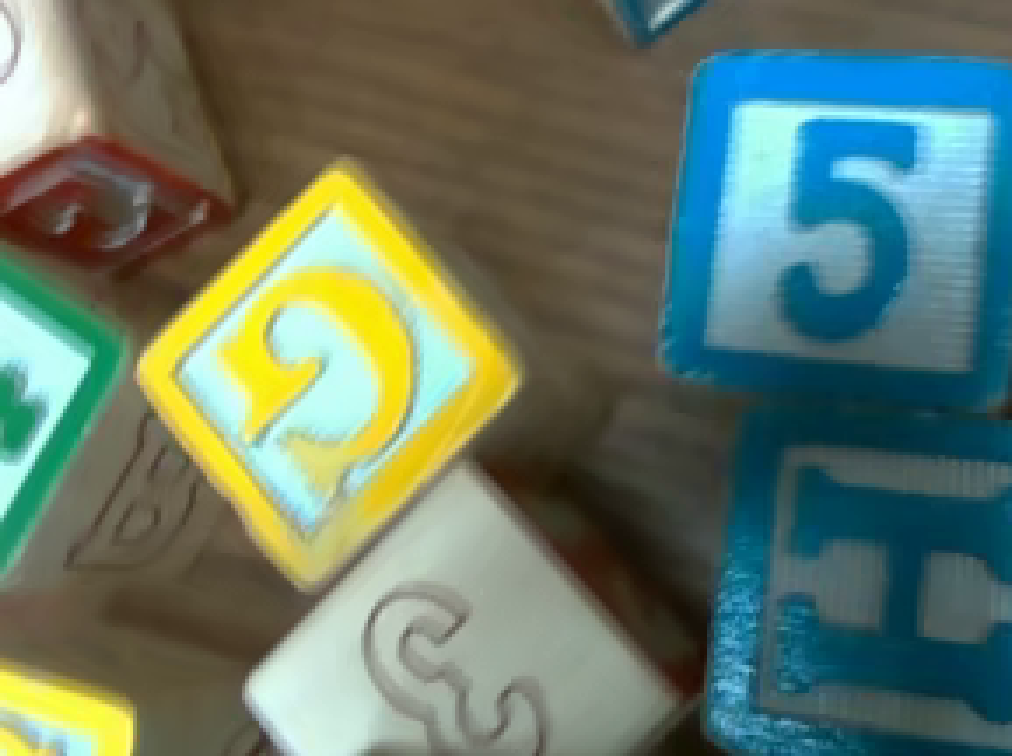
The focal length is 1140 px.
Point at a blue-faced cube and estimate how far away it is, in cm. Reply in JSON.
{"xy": [849, 250], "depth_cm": 9.1}
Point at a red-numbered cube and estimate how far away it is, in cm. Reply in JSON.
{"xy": [1, 47], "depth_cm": 12.1}
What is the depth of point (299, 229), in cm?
11.1
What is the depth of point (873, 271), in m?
0.091
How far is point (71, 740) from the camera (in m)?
0.109
